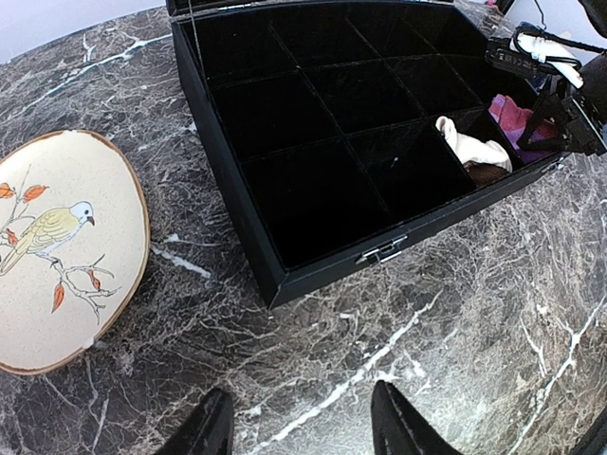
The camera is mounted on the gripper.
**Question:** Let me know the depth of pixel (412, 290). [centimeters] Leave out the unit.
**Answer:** 24.7

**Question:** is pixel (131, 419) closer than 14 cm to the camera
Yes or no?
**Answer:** No.

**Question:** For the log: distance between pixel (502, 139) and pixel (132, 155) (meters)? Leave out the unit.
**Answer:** 0.345

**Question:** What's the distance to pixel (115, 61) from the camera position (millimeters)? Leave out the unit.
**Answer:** 299

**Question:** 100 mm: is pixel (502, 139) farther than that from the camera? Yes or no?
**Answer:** Yes.

